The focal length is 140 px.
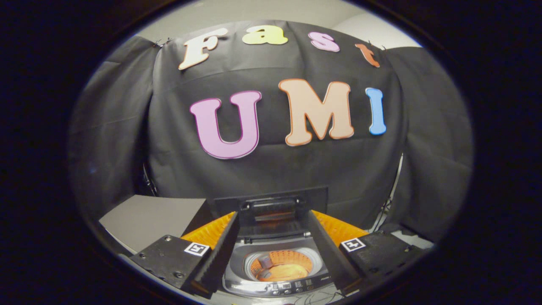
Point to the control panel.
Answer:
(288, 286)

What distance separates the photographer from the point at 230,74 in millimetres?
450

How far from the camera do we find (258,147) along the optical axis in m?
0.548

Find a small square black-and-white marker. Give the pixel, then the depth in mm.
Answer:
(197,248), 58 mm

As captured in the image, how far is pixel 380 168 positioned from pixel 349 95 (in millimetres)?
491

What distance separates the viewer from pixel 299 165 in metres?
0.583

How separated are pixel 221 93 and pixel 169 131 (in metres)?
0.314

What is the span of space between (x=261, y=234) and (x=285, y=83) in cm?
64.6

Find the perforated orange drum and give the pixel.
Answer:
(281,266)

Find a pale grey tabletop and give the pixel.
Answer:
(148,220)

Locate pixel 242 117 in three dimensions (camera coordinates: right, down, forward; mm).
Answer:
(-120, -180, 504)

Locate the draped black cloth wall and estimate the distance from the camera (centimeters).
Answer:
(271, 170), 58.2 centimeters

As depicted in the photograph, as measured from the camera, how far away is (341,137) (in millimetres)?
551

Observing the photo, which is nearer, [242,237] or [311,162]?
[242,237]

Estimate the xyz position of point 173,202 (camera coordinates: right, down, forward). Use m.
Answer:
(-0.312, 0.159, 0.327)

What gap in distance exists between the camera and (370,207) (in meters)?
0.710

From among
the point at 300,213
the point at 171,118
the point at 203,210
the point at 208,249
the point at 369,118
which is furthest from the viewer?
the point at 369,118

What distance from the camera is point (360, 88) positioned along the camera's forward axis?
49.4 centimetres

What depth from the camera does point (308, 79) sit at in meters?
0.472

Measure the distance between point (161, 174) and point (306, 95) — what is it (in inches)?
31.78

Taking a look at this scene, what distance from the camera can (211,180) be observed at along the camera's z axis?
22.79 inches

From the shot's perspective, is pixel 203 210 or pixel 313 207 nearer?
pixel 203 210
